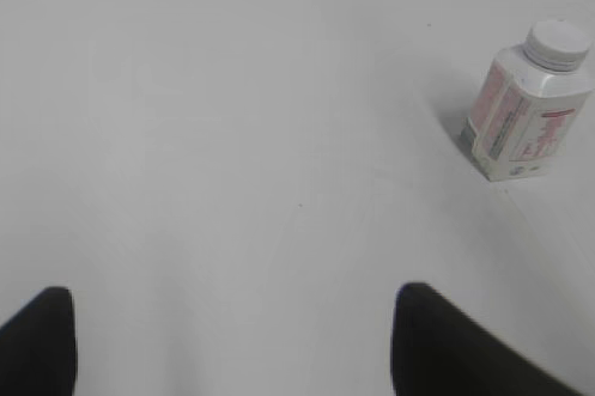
How much distance separates the camera from the bottle at (524, 115) in m? Round it. Answer in JSON.
=> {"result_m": 0.36}
Please estimate the real-world length of the bottle at (524, 115), taking its longest visible dimension. In m, please. Round it. Answer in JSON.
=> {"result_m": 0.11}
